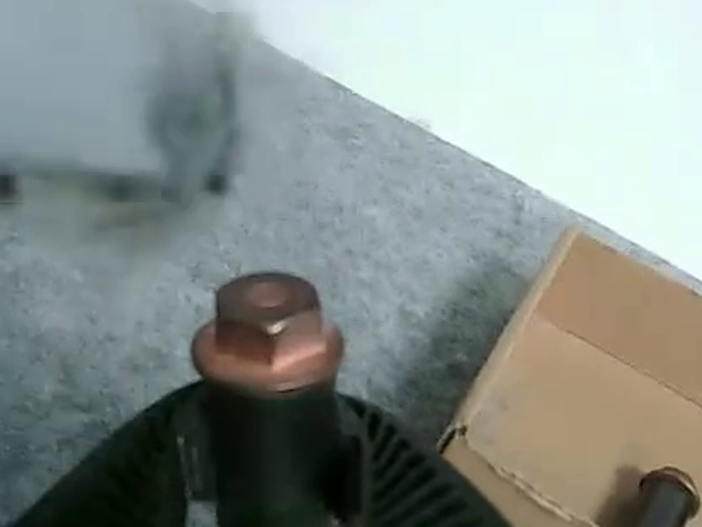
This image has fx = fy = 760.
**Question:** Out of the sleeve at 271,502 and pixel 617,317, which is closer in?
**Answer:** the sleeve at 271,502

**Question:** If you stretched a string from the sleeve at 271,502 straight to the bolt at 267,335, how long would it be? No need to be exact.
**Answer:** about 3 cm

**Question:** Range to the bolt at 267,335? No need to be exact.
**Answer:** about 10 cm

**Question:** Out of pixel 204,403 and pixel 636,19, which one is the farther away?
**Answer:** pixel 636,19

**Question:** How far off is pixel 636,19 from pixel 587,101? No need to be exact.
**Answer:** about 5 cm

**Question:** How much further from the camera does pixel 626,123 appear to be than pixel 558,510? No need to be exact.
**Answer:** about 22 cm

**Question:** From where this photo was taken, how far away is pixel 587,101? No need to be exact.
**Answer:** about 44 cm

